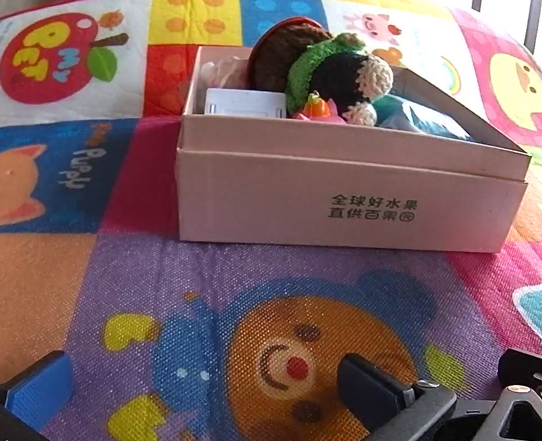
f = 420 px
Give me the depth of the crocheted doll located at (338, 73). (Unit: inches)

9.2

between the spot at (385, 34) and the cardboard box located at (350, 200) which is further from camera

spot at (385, 34)

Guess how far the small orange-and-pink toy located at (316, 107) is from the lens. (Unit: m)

0.211

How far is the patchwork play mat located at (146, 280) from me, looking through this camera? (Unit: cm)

19.1

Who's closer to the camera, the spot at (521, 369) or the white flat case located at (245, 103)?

spot at (521, 369)

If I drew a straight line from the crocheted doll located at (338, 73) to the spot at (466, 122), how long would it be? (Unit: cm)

10.5

